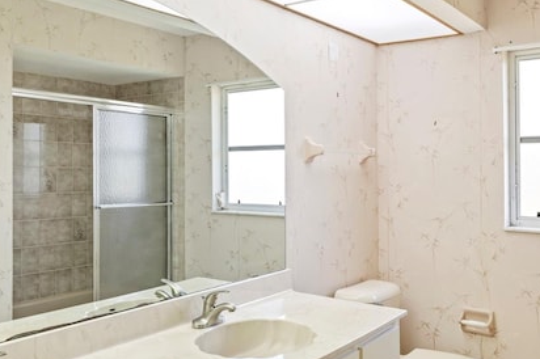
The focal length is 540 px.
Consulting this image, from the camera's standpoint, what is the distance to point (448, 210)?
331 centimetres

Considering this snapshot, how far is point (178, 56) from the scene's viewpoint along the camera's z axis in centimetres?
206

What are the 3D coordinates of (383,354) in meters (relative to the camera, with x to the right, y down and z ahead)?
(0.45, 0.70, 2.20)

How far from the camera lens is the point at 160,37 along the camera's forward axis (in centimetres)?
199

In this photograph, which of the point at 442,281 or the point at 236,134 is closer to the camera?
the point at 236,134

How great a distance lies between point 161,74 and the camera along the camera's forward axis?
202 centimetres

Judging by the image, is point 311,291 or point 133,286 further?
point 311,291

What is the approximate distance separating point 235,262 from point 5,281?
1.05 m

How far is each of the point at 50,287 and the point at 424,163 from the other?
2.44 metres

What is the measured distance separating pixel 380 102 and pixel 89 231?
2316 millimetres

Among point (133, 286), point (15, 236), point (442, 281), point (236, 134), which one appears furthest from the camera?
point (442, 281)

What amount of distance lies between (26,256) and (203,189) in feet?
2.73

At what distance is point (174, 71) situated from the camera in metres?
2.06

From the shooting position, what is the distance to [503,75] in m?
3.14

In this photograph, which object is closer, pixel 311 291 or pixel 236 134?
pixel 236 134

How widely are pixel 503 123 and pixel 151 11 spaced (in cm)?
214

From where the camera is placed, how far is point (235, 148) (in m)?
2.38

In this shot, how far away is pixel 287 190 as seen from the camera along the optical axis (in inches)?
104

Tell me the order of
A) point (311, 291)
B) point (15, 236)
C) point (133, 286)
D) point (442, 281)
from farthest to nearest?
1. point (442, 281)
2. point (311, 291)
3. point (133, 286)
4. point (15, 236)

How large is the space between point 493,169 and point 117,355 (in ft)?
7.83

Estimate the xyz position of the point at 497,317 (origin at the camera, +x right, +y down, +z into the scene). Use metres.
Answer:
(1.27, 0.78, 3.17)

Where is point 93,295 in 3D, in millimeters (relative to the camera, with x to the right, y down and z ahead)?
(-578, 380, 1721)

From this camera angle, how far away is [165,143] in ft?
6.73
